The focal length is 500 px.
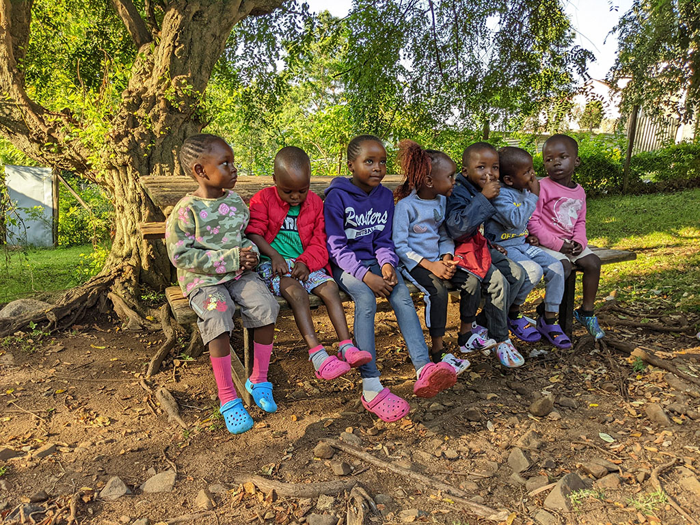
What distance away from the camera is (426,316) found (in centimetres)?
334

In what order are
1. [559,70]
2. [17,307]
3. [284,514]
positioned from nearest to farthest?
[284,514] < [17,307] < [559,70]

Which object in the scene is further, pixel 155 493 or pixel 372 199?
pixel 372 199

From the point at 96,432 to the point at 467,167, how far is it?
295cm

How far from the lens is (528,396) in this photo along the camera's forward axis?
339 cm

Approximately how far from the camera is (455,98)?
239 inches

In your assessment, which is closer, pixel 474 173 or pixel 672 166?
pixel 474 173

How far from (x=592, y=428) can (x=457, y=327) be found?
1.94 meters

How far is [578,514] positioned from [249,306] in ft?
6.41

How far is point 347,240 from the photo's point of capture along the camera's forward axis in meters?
3.41

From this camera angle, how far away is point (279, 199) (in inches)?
133

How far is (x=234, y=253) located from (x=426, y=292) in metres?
1.26

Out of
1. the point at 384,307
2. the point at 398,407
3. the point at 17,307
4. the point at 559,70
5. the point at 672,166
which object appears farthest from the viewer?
the point at 672,166

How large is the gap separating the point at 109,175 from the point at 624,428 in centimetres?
467

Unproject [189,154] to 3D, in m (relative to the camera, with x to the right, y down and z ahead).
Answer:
(-0.98, -0.66, 3.09)

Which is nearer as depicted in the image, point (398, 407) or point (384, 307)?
point (398, 407)

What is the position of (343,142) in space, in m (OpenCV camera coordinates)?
(-0.10, -1.80, 7.57)

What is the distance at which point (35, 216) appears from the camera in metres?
6.88

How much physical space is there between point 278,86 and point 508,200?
13.7 ft

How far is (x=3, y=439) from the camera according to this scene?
2.90 m

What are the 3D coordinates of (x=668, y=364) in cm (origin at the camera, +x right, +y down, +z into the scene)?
(226, 72, 358)

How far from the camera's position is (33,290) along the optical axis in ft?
20.8

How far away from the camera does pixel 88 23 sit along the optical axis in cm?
618
